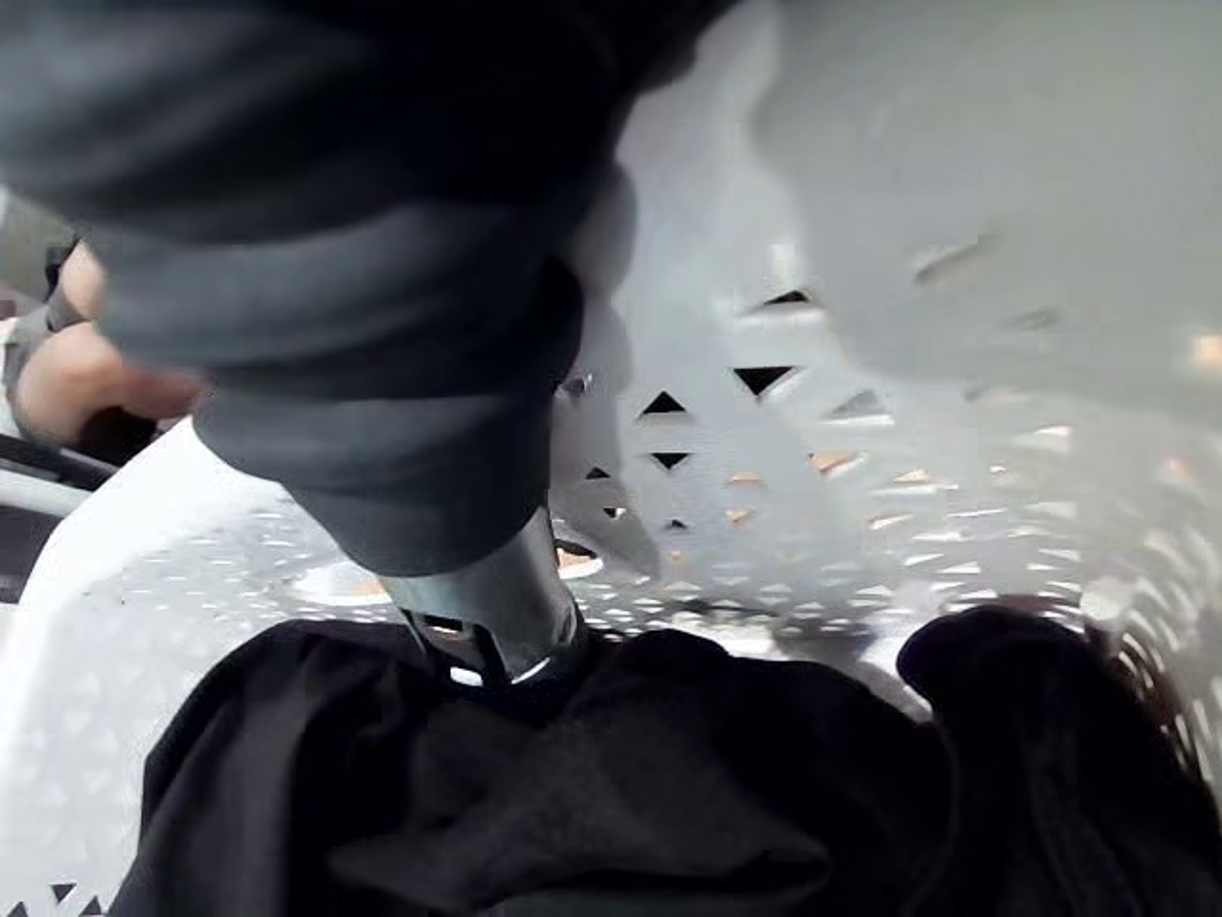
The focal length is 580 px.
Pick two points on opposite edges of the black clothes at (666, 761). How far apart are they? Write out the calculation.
Actual size ≈ 22.9 cm
Edge pixels: (147, 761), (1180, 761)
Size in the image = 1180 - 147 = 1033 px
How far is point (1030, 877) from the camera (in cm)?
8.9
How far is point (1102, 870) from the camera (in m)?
0.08
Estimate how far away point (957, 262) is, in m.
0.06
